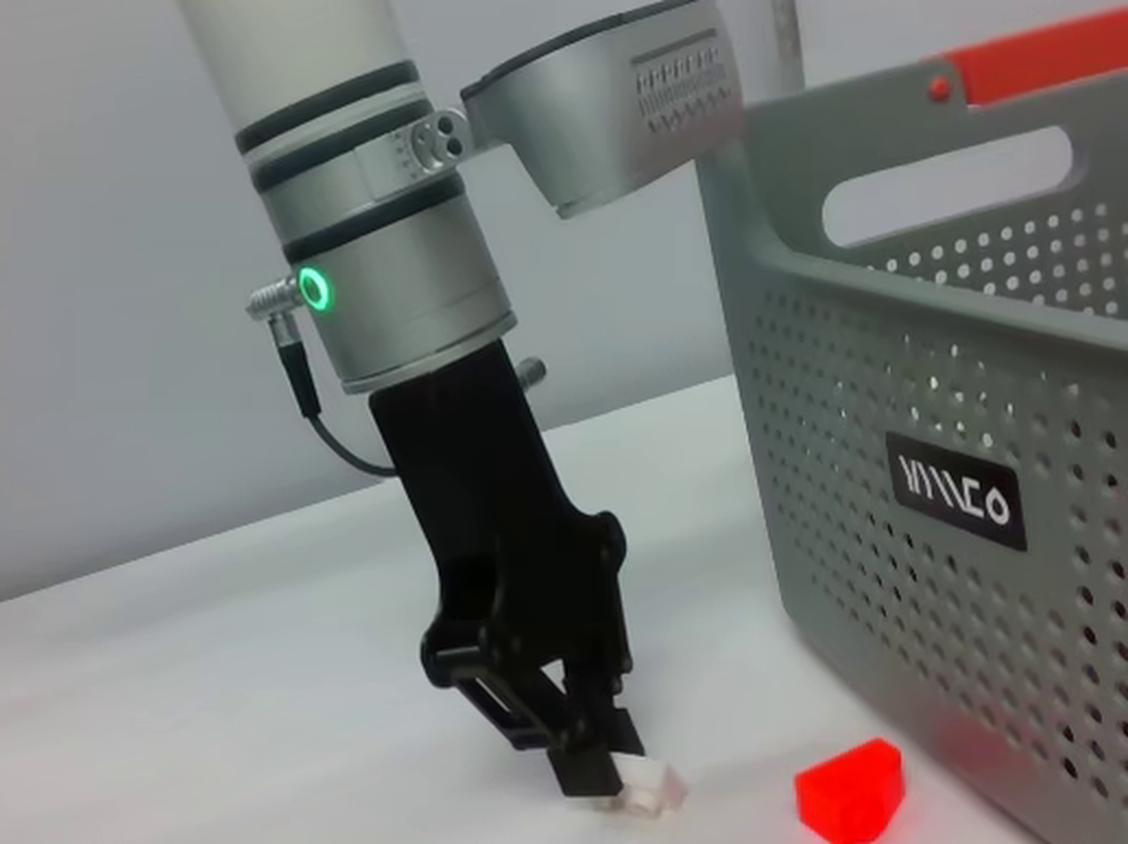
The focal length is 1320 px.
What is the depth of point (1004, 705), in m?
0.356
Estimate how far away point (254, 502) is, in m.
0.798
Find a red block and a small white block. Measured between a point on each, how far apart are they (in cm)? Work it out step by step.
Red block: pixel (849, 792), depth ≈ 38.8 cm
Small white block: pixel (655, 790), depth ≈ 42.1 cm
Difference in the image plane ≈ 5.2 cm
Depth difference = 42.1 - 38.8 = 3.3 cm
Total distance = √(difference in the image plane² + depth difference²) = √(5.2² + 3.3²) = 6.2 cm
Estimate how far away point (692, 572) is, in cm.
57.7
